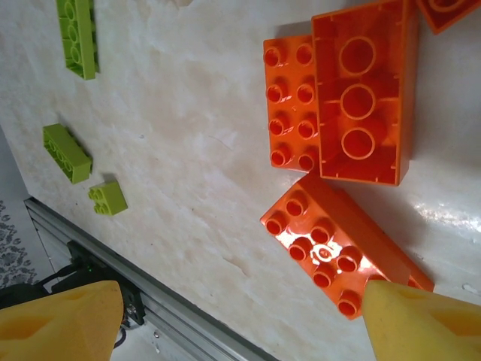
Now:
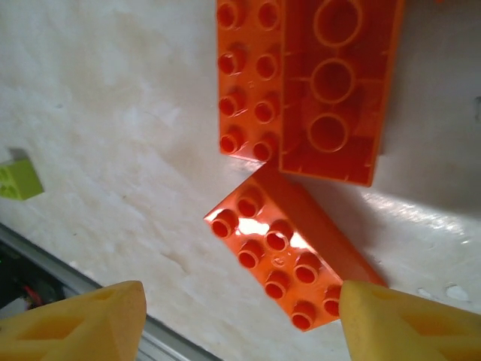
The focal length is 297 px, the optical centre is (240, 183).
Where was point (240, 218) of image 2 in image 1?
[289, 217]
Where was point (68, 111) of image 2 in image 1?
[148, 140]
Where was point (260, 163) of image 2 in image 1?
[305, 172]
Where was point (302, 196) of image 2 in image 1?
[343, 199]
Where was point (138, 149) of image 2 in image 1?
[204, 167]
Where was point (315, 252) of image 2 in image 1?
[355, 245]
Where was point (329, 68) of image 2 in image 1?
[355, 91]
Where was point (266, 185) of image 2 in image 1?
[309, 189]
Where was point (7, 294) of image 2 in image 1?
hidden
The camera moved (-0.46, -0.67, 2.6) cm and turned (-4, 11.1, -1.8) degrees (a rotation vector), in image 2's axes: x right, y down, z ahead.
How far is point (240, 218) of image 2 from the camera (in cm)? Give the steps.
Match in image 1: (289, 217)
Lens distortion: small
Corrected for the turn = (289, 217) rotated by (4, -11.1, 1.8) degrees = (230, 196)
Disparity in y = 196 − 218 = -22 px
Pixels from centre = 196 − 183 = 13 px
Depth = (focal length × move down − pixels from centre × move ahead) / disparity = (297 × (-0.67) − 13 × 2.6) / (-22) = (-198.99 − 33.8) / (-22) = -232.79 / (-22) = 10.6 cm
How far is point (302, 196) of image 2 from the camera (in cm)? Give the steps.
Match in image 1: (343, 199)
Lens distortion: small
Corrected for the turn = (343, 199) rotated by (4, -11.1, 1.8) degrees = (282, 180)
Disparity in x = 282 − 302 = -20 px
Pixels from centre = 282 − 240 = 42 px
Depth = (focal length × move right − pixels from centre × move ahead) / disparity = (297 × (-0.46) − 42 × 2.6) / (-20) = (-136.62 − 109.2) / (-20) = -245.82 / (-20) = 12.3 cm
